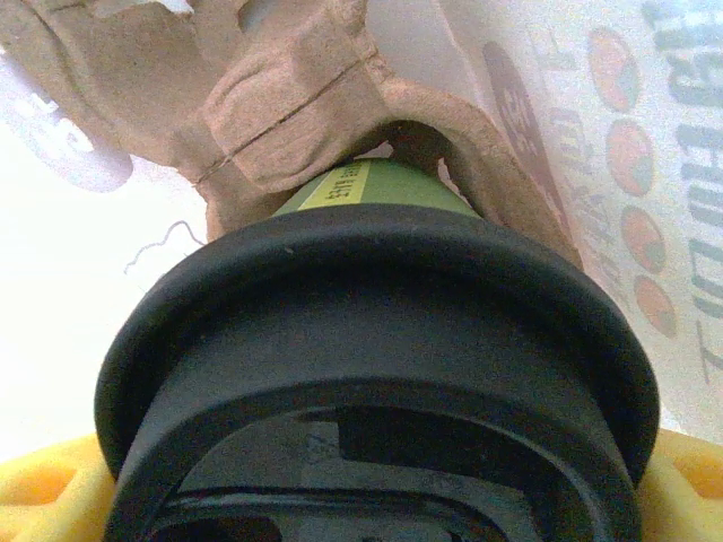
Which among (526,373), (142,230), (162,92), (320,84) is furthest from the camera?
(142,230)

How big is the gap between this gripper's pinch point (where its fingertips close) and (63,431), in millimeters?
222

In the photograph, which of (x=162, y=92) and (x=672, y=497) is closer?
(x=672, y=497)

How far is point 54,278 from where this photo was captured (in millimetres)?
195

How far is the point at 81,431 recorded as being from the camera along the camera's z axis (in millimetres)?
236

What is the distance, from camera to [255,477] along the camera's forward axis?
2.63 inches

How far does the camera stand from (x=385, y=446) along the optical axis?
6.6 centimetres

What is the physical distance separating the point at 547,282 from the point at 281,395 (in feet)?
0.135

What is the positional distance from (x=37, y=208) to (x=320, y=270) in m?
0.172

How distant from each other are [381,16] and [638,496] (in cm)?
15.1

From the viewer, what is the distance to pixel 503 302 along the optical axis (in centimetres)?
6.8

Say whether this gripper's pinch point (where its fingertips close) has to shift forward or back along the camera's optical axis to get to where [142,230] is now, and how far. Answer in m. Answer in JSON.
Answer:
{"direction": "forward", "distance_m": 0.091}

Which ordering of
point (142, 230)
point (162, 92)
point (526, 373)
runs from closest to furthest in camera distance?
1. point (526, 373)
2. point (162, 92)
3. point (142, 230)

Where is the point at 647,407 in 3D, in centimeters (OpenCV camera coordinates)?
(4.7, 2.1, 7.2)

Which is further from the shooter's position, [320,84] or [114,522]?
[320,84]

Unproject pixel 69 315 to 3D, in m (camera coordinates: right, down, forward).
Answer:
(-0.134, 0.018, 0.203)

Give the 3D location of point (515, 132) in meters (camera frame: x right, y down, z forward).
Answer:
(0.059, -0.054, 0.168)

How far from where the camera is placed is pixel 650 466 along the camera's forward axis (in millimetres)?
69

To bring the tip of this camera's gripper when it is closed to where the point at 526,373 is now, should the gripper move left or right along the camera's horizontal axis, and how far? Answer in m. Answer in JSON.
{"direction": "right", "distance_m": 0.020}

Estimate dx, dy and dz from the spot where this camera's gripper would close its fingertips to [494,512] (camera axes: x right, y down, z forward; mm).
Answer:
(19, 3, -22)

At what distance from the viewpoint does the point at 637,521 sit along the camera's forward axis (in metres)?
0.062

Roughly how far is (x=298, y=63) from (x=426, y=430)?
9.4 centimetres

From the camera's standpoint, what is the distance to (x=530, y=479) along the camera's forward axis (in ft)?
0.223

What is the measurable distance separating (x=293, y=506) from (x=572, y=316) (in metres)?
0.051

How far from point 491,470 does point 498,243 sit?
3.4 cm

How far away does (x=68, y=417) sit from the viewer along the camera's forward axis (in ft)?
0.760
